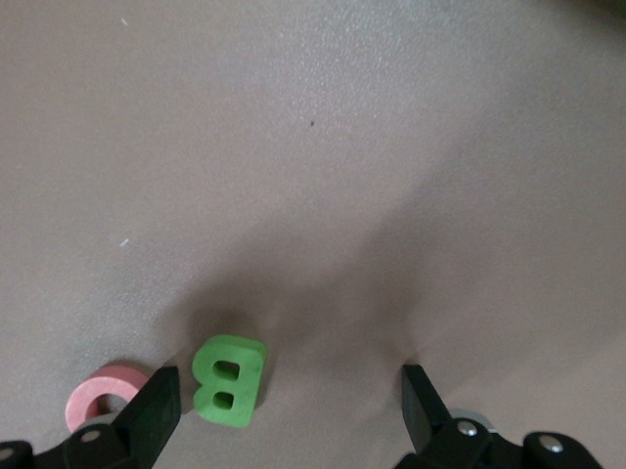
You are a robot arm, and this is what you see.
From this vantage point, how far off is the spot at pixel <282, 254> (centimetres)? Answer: 13.7 centimetres
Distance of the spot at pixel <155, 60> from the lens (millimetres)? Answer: 128 millimetres
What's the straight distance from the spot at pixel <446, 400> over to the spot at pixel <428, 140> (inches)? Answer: 3.8 inches
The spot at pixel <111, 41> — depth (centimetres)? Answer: 12.7 centimetres
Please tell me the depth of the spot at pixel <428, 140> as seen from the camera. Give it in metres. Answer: 0.130 metres
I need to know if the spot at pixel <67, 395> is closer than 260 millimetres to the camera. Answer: yep
